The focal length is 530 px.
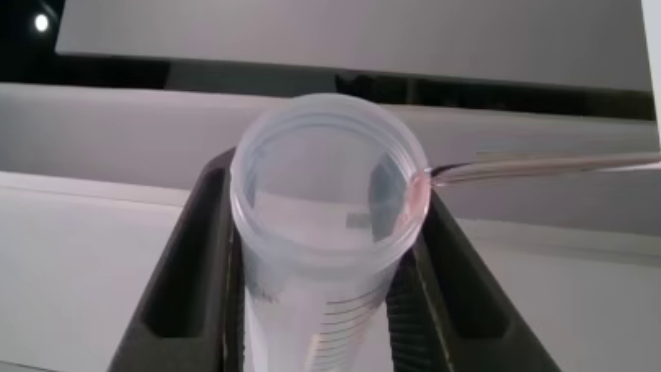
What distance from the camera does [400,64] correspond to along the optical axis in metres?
1.435

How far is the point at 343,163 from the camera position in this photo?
4.12 inches

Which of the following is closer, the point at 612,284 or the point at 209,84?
the point at 612,284

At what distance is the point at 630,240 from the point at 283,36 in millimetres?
999

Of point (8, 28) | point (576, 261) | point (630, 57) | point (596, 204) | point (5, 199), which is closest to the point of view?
point (576, 261)

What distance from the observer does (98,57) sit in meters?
1.554

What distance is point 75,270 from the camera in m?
0.901

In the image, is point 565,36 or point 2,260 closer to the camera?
point 2,260

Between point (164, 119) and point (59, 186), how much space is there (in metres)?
0.282

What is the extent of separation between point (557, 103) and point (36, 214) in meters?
1.300

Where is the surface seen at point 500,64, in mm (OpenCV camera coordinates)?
(428, -312, 1427)

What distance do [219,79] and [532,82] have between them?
843 millimetres

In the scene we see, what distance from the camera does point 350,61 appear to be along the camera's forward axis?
4.739ft

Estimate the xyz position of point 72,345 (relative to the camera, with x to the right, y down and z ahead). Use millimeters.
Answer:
(-514, 319, 988)

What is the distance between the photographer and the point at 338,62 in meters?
1.446

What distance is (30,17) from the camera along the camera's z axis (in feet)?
9.083

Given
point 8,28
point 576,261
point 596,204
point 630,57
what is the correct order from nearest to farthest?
point 576,261, point 596,204, point 630,57, point 8,28

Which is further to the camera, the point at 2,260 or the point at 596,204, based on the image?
the point at 596,204

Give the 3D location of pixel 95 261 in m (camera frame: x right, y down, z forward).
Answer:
(-0.416, 0.135, 0.886)

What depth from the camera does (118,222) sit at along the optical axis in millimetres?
842

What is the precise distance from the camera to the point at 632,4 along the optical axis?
1446mm

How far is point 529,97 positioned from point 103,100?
1.091 meters

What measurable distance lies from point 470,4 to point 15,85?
45.73 inches
